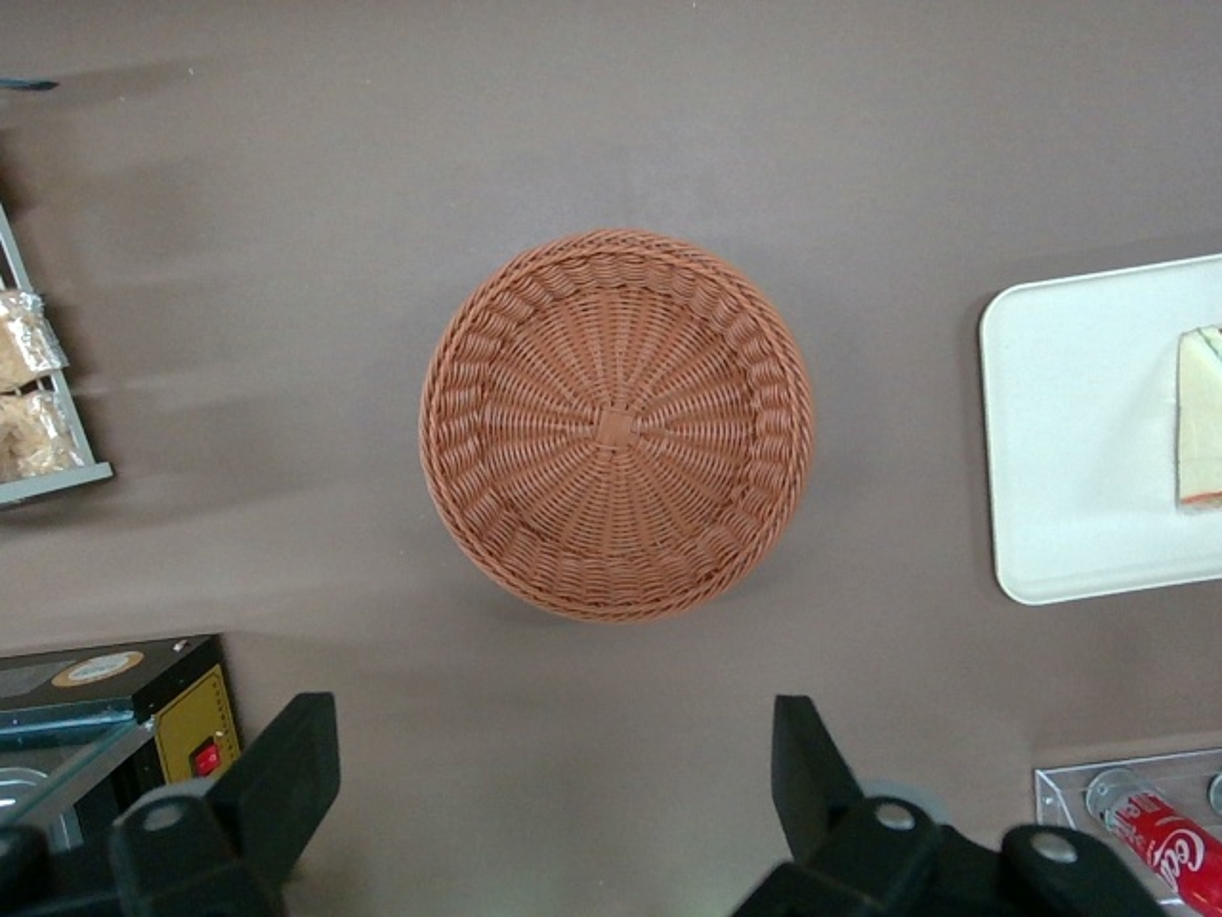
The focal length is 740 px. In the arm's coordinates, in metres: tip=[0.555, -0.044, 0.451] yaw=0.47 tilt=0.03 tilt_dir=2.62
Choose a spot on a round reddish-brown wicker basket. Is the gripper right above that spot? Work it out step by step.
Round reddish-brown wicker basket: pixel (617, 411)
Going straight down, the gripper lands at: (607, 457)
Error right in the image ≈ 0.008 m
Error up in the image ≈ 0.036 m
Image right, in the arm's axes = (cos(yaw), sin(yaw)) = (cos(0.47), sin(0.47)) = (0.892, 0.453)
Image up, in the arm's axes = (-sin(yaw), cos(yaw)) = (-0.453, 0.892)
Move = error right * image right + error up * image up = 0.008 * (0.892, 0.453) + 0.036 * (-0.453, 0.892) = (-0.009, 0.036) m
New position = tip + move = (0.555, -0.044) + (-0.009, 0.036) = (0.546, -0.008) m
Distance to move = sqrt((-0.009)^2 + 0.036^2) = 0.037 m
Lined up (within 0.02 m)? 0.037 >= 0.02, so no
